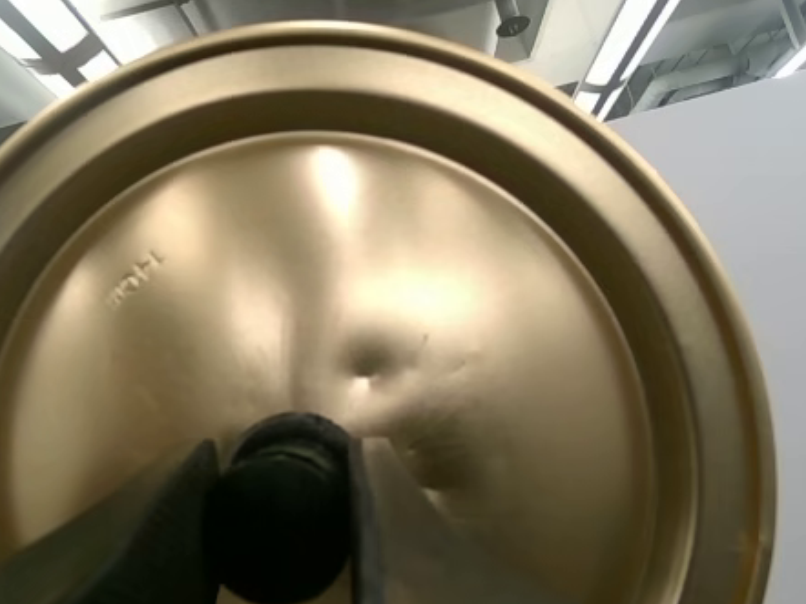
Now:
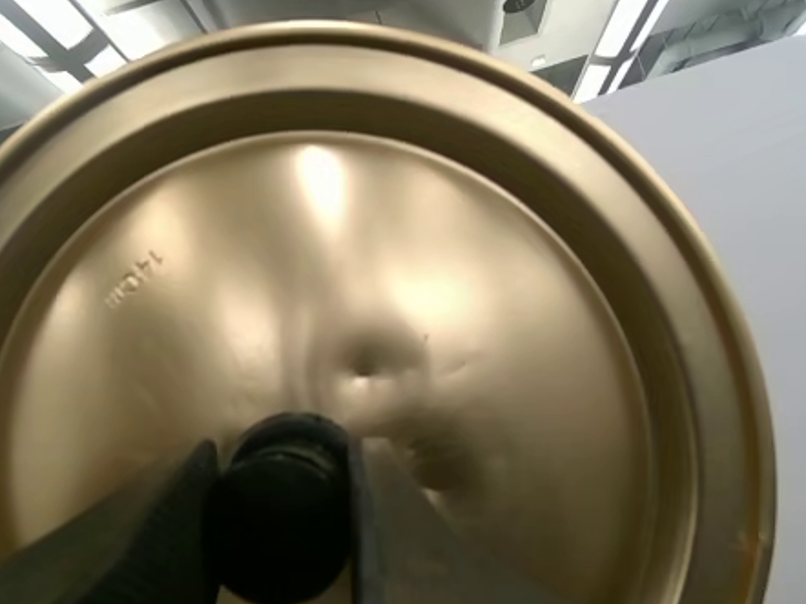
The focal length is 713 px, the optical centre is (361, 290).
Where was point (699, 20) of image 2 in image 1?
[688, 53]
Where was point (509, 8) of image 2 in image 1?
[503, 32]
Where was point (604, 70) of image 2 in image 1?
[594, 97]
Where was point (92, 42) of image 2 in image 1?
[86, 47]
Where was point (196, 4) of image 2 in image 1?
[192, 14]
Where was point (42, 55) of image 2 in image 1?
[36, 57]
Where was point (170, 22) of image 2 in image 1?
[165, 30]
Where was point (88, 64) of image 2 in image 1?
[81, 68]
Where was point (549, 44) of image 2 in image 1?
[541, 69]
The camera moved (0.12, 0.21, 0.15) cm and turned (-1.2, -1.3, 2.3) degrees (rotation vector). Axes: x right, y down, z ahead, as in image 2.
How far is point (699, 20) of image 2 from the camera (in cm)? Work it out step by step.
Match in image 1: (688, 53)
Lens distortion: small
Without the rotation = (688, 53) rotated by (1.2, 1.3, -2.3) degrees = (700, 20)
Disparity in x = 700 - 699 = 1 px, too small to triangulate
Depth by eye ≈ 371.0 cm
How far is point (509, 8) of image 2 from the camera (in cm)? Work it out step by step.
Match in image 1: (503, 32)
Lens distortion: small
Without the rotation = (503, 32) rotated by (1.2, 1.3, -2.3) degrees = (510, 8)
Disparity in x = 510 - 509 = 1 px, too small to triangulate
Depth by eye ≈ 271.6 cm
